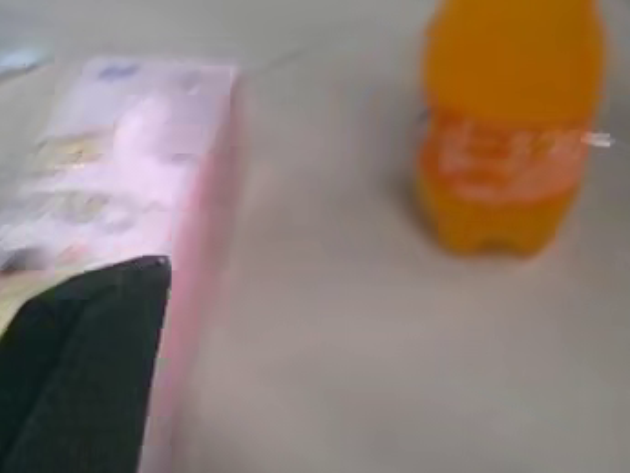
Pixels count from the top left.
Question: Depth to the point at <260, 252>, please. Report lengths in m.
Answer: Approximately 0.255 m.

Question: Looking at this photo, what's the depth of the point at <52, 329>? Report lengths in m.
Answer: Around 0.072 m.

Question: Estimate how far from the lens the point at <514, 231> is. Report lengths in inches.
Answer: The camera is 9.3 in from the point at <514, 231>.

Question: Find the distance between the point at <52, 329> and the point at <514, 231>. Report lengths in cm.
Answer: Best guess: 18.9 cm.

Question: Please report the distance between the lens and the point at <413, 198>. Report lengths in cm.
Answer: About 27.0 cm.

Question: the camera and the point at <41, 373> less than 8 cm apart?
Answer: Yes

